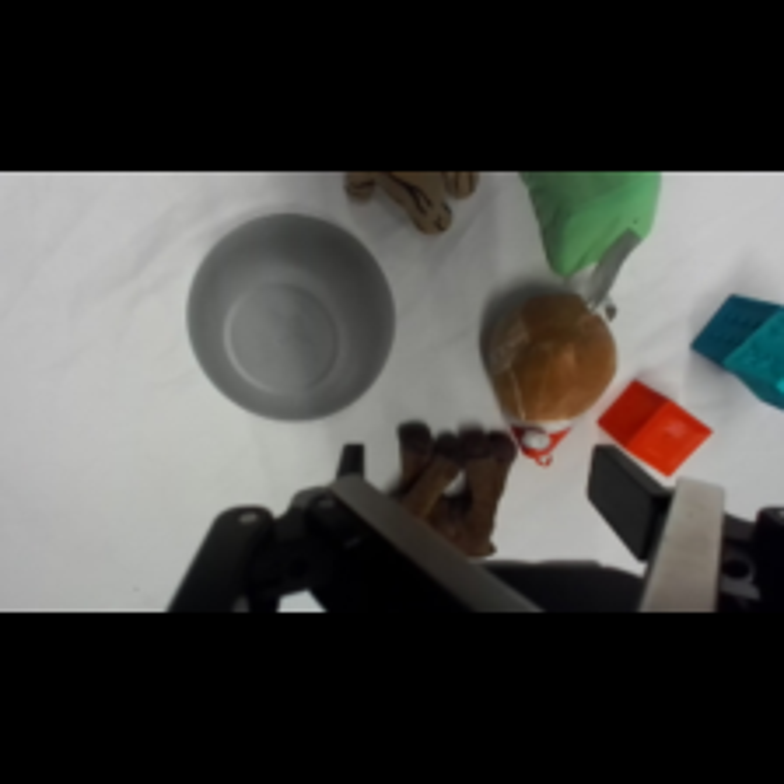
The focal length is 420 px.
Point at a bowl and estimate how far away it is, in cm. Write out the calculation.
Location: (292, 316)
Edges: (190, 316), (393, 316)
Span in pixels = 393 − 190 = 203 px
Real span ≈ 15.2 cm
Distance = focal length × real span / span in pixels = 420 × 15.2 / 203 = 31.4 cm
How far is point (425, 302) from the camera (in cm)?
36.5
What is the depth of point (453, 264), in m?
0.355
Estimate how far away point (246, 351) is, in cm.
30.7
